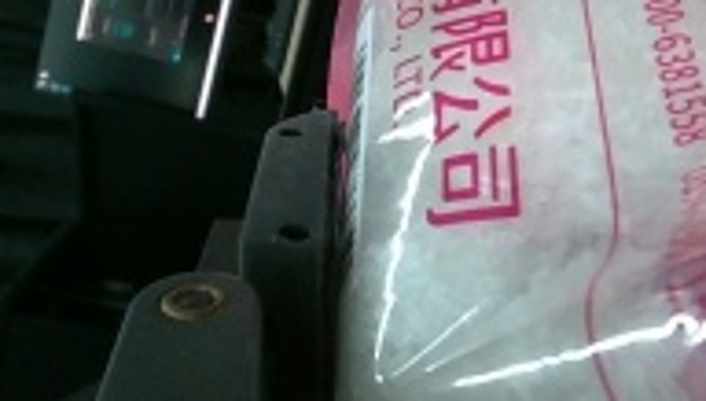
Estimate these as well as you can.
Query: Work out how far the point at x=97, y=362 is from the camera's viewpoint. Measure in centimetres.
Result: 170.6 centimetres.
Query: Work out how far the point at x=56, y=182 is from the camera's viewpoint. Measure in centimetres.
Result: 217.7 centimetres.
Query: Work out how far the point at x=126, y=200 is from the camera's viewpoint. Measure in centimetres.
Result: 189.5 centimetres.
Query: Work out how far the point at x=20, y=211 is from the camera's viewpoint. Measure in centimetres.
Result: 219.6 centimetres.
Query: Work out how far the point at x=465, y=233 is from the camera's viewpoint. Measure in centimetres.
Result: 8.8 centimetres.
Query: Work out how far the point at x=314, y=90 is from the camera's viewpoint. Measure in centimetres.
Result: 125.8 centimetres.
